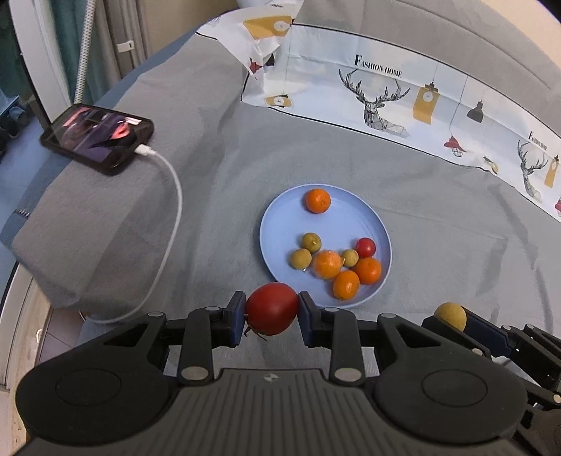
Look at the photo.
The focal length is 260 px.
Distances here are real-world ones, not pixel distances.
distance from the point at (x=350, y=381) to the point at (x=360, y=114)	24.8 inches.
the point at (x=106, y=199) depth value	8.2 inches.
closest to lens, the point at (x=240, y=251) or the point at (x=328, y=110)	The point at (x=240, y=251).
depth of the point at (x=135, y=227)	8.9 inches.
